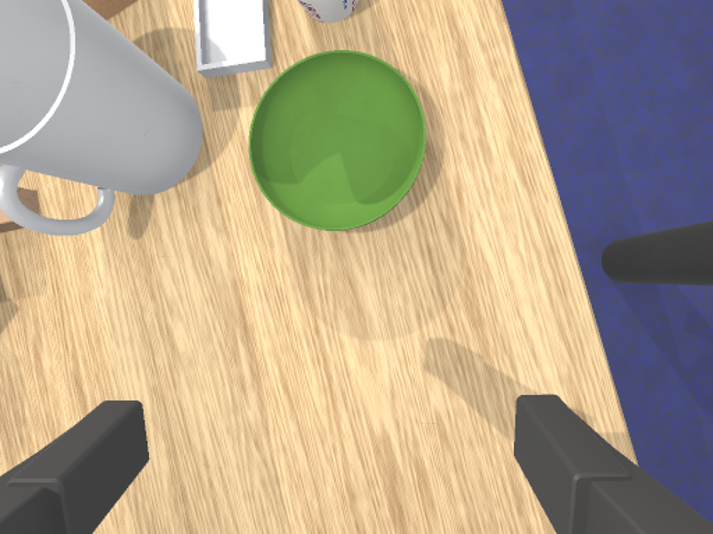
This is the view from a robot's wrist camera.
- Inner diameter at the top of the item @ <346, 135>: 4.3 in
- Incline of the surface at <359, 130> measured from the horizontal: 0 degrees
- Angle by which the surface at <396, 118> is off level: 30 degrees
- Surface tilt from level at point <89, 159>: 88 degrees
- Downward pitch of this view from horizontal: 80 degrees
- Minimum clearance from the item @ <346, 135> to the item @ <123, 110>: 1.9 in
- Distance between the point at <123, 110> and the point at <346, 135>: 5.2 in
